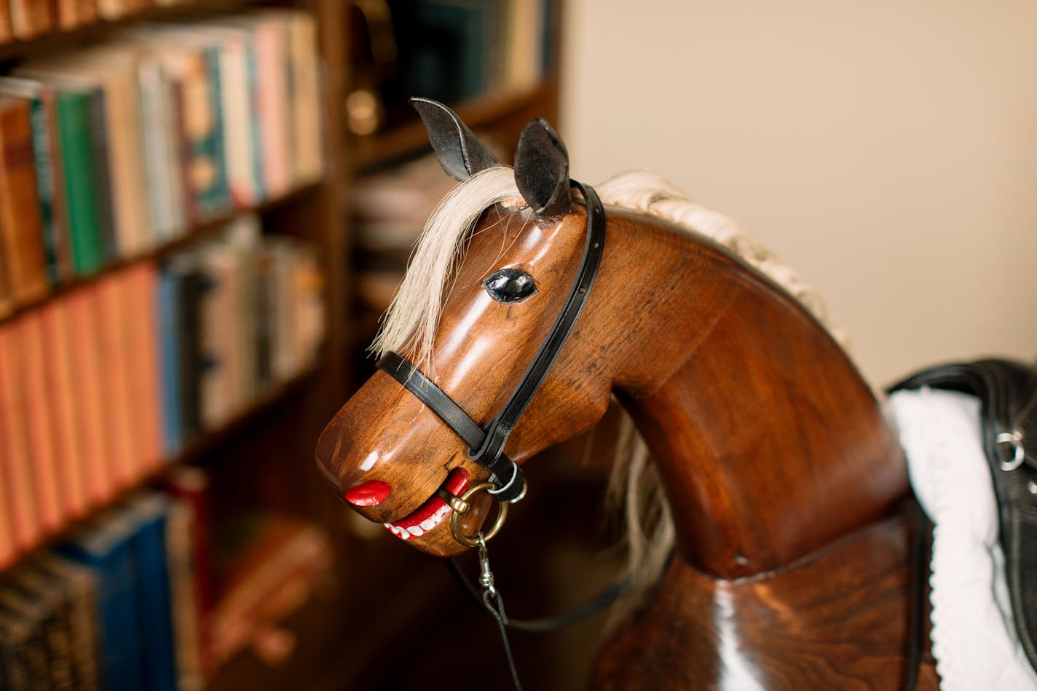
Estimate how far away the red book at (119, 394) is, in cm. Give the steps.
Edge pixels: (108, 276), (122, 487)
Physical size ≈ 29.8 cm
Apparent size = √((122 - 108)² + (487 - 276)²) = 211 px
Focal length ≈ 890 px
Depth = focal length · physical size / apparent size = 890 · 29.8 / 211 = 125.7 cm
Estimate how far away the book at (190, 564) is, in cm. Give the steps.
Edge pixels: (184, 466), (192, 689)
Physical size ≈ 36.6 cm
Apparent size = √((192 - 184)² + (689 - 466)²) = 223 px
Depth = focal length · physical size / apparent size = 890 · 36.6 / 223 = 146.1 cm
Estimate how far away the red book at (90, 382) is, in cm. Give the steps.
Edge pixels: (80, 289), (100, 500)
Physical size ≈ 29.2 cm
Apparent size = √((100 - 80)² + (500 - 289)²) = 212 px
Depth = focal length · physical size / apparent size = 890 · 29.2 / 212 = 122.6 cm
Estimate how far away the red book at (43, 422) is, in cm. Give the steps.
Edge pixels: (26, 314), (54, 531)
Physical size ≈ 28.5 cm
Apparent size = √((54 - 26)² + (531 - 314)²) = 219 px
Depth = focal length · physical size / apparent size = 890 · 28.5 / 219 = 115.8 cm
